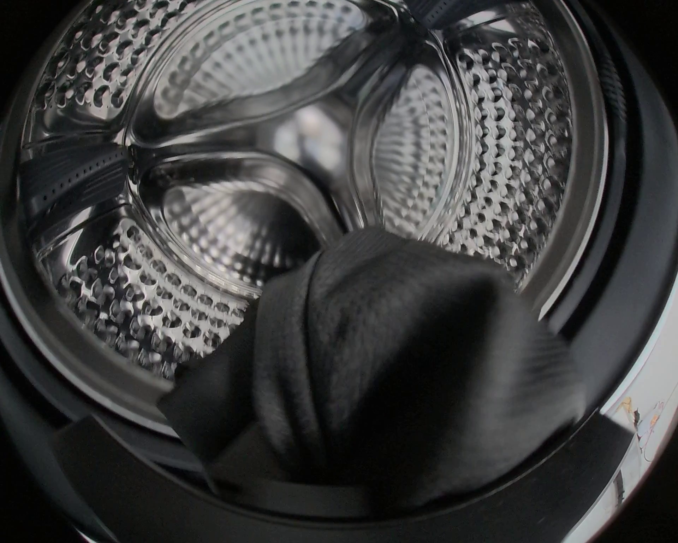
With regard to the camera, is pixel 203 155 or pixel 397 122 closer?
pixel 203 155

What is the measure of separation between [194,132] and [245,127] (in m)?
0.066

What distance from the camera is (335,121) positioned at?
16.8cm

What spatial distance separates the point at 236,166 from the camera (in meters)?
0.177

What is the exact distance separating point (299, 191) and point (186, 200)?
0.152 meters

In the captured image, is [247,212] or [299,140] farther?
[247,212]

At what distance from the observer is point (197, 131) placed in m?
0.143

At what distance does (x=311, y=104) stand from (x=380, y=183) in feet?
0.416

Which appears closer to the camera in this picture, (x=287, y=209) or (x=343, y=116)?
(x=343, y=116)

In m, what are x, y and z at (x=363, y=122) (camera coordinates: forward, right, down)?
(0.173, 0.029, -0.172)

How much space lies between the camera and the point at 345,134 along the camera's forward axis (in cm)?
17.9

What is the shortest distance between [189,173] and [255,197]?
0.307 feet

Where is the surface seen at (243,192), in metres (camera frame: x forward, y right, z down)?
(0.198, -0.117, -0.096)

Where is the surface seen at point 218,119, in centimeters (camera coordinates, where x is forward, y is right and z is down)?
(14.1, -13.3, -16.7)

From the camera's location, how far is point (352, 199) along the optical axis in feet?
0.746

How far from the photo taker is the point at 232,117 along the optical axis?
0.469 ft

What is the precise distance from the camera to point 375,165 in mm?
208

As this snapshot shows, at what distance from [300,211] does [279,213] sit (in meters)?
0.027

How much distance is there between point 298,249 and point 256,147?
0.465 feet

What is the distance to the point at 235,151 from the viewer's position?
0.166m

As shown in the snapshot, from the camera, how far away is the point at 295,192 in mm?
210
